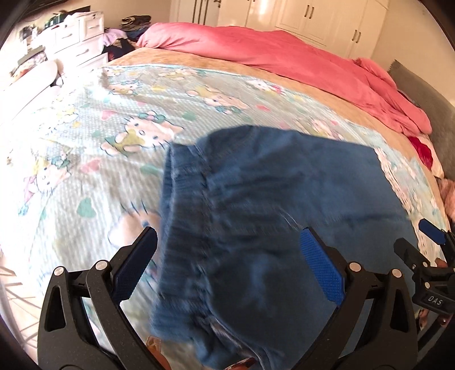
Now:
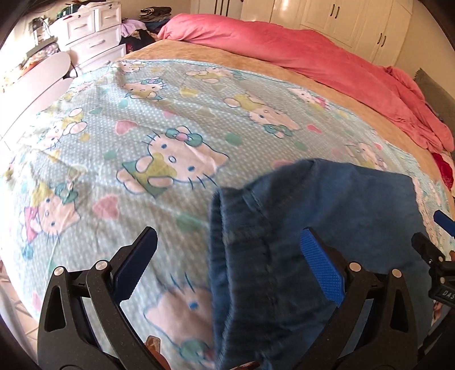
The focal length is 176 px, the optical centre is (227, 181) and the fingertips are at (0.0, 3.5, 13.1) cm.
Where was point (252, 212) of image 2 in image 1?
[194, 156]
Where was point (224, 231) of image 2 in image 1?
[172, 170]
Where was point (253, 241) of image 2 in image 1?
[193, 175]
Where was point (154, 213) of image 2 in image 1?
[126, 166]
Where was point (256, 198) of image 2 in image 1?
[197, 147]
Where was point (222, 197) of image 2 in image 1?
[172, 147]
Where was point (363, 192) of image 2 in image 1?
[310, 153]
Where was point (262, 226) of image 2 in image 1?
[202, 166]
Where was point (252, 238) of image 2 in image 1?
[192, 173]
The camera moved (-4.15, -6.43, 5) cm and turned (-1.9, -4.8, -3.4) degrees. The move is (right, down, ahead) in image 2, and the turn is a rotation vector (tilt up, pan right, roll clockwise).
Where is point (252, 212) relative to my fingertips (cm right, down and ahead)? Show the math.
In image 1: (194, 156)
Lens distortion: small
With the camera's turn undone = (194, 156) rotated by (1.9, 4.8, 3.4) degrees = (211, 149)
Shift in y = 149 - 212 = -63 px
Pixels from centre = 149 - 181 = -32 px
Depth = (focal length * move down - pixels from centre * move ahead) / shift = (176 * (-6.43) - (-32) * 5) / (-63) = (-1131.68 - (-160)) / (-63) = -971.68 / (-63) = 15.4 cm
Right of the camera = (x - centre x) * depth / focal length = (252 - 227) * 15.4 / 176 = 2.2 cm
Down from the camera = (y - centre y) * depth / focal length = (212 - 181) * 15.4 / 176 = 2.7 cm
From the fingertips = (right, down, depth) - fingertips = (2.2, 2.7, 15.4) - (0.0, 3.5, 13.1) = (2.2, -0.8, 2.3) cm
Between the fingers? no
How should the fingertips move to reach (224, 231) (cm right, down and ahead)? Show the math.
In image 1: (172, 170)
Lens distortion: small
With the camera's turn undone = (172, 170) rotated by (1.9, 4.8, 3.4) degrees = (189, 162)
Shift in y = 162 - 231 = -69 px
Pixels from centre = 162 - 181 = -19 px
Depth = (focal length * move down - pixels from centre * move ahead) / shift = (176 * (-6.43) - (-19) * 5) / (-69) = (-1131.68 - (-95)) / (-69) = -1036.68 / (-69) = 15.0 cm
Right of the camera = (x - centre x) * depth / focal length = (224 - 227) * 15.0 / 176 = -0.3 cm
Down from the camera = (y - centre y) * depth / focal length = (231 - 181) * 15.0 / 176 = 4.3 cm
From the fingertips = (right, down, depth) - fingertips = (-0.3, 4.3, 15.0) - (0.0, 3.5, 13.1) = (-0.3, 0.8, 1.9) cm
Between the fingers? no
